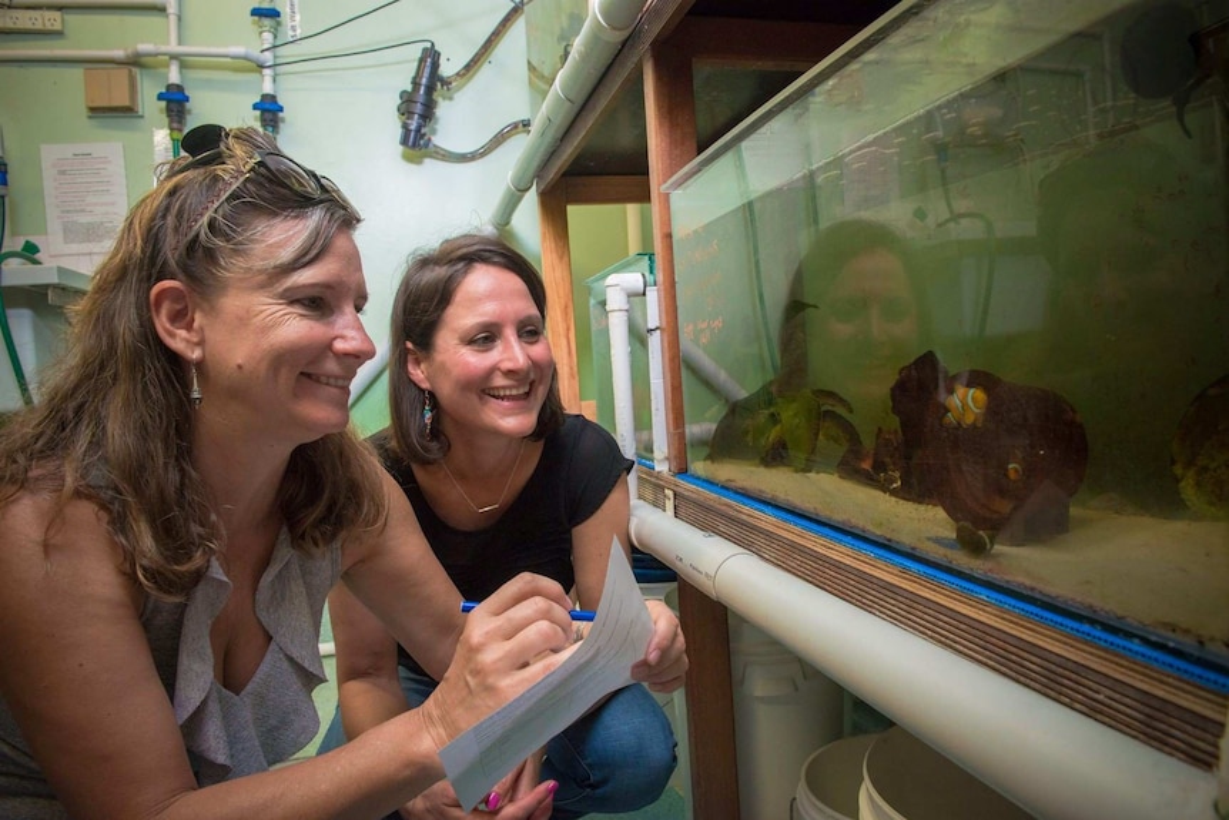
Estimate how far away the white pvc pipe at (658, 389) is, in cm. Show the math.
Edges: (650, 283), (661, 471)
Actual size ≈ 36.4 cm
Apparent size = √((661 − 650)² + (471 − 283)²) = 188 px
Focal length ≈ 720 px
Depth = focal length × actual size / apparent size = 720 × 36.4 / 188 = 139.4 cm
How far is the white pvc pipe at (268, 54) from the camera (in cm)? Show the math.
Edges: (268, 19), (267, 93)
Actual size ≈ 25.7 cm
Apparent size = √((268 − 267)² + (93 − 19)²) = 74 px
Depth = focal length × actual size / apparent size = 720 × 25.7 / 74 = 250.1 cm
